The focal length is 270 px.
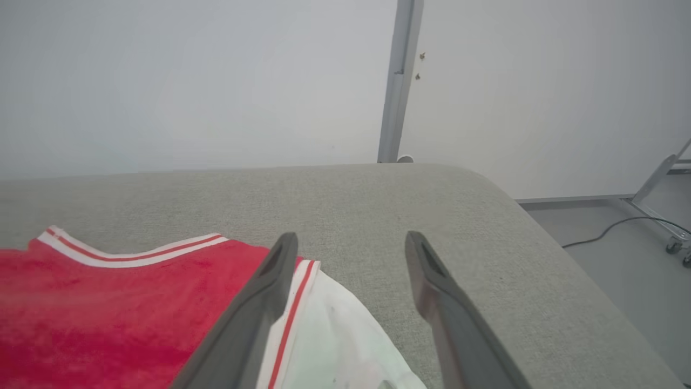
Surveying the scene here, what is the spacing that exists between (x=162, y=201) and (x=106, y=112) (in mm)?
293

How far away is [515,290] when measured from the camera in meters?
0.222

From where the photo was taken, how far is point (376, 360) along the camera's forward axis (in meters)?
0.167

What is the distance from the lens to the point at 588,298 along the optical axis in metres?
0.220

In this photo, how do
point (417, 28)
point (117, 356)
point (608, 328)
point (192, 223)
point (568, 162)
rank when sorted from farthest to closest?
point (568, 162) → point (417, 28) → point (192, 223) → point (608, 328) → point (117, 356)

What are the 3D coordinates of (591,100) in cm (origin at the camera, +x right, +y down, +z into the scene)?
(62.9, -23.8, 65.7)

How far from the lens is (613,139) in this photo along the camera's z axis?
73.9 centimetres

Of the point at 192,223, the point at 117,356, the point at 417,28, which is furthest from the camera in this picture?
the point at 417,28

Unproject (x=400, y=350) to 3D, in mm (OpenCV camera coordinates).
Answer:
(37, 106, 179)

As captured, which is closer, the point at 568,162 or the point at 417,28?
the point at 417,28

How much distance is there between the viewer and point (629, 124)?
714 mm

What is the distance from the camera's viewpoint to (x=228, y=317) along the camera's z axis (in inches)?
2.70

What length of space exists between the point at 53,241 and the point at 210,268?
148 mm

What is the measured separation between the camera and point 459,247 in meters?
0.260

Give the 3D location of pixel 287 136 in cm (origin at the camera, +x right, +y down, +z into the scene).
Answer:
(-11.5, -11.2, 52.9)

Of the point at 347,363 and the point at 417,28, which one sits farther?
the point at 417,28

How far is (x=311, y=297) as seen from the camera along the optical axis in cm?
20.5

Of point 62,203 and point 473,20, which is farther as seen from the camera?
point 473,20

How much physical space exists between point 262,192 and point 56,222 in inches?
8.10

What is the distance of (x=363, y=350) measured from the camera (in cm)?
17.1

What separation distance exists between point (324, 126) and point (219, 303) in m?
0.405

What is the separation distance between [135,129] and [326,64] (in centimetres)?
36.1

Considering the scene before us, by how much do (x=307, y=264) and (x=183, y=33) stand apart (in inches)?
16.23
